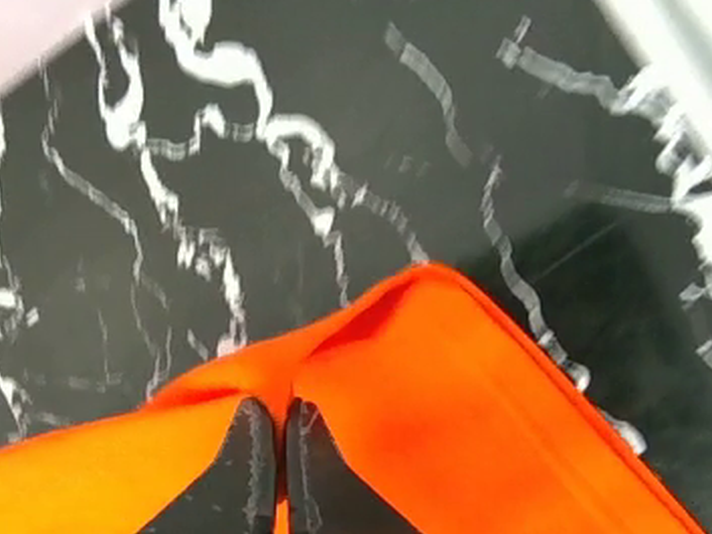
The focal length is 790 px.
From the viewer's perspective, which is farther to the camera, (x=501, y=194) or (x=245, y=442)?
(x=501, y=194)

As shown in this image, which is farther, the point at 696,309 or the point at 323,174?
the point at 323,174

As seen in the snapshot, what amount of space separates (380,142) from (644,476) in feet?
0.437

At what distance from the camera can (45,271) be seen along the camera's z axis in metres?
0.303

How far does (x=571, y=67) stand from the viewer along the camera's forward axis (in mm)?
256

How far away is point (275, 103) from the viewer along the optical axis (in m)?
0.283

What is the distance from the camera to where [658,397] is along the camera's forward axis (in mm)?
238

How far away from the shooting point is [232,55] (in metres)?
0.290

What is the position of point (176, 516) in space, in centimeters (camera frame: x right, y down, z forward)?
(-2.1, 2.9, 8.7)

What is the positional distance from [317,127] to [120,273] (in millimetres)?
92

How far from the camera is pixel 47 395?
29.7 centimetres

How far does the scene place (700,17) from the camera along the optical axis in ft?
0.815

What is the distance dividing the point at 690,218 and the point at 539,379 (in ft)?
0.212

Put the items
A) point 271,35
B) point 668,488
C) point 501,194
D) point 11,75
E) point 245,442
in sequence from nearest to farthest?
point 245,442
point 668,488
point 501,194
point 271,35
point 11,75

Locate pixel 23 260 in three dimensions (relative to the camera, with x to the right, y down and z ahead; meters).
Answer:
(-0.133, -0.003, 0.307)

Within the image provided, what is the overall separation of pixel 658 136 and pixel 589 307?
0.181 feet

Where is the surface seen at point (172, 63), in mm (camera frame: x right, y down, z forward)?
(-69, -76, 297)

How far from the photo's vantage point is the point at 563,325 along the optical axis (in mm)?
248

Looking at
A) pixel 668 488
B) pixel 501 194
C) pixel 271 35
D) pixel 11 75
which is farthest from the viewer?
pixel 11 75

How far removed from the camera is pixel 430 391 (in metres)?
0.234

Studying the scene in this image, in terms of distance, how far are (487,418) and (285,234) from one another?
0.311ft

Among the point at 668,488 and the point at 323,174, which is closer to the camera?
the point at 668,488

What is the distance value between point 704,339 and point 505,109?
0.303 feet
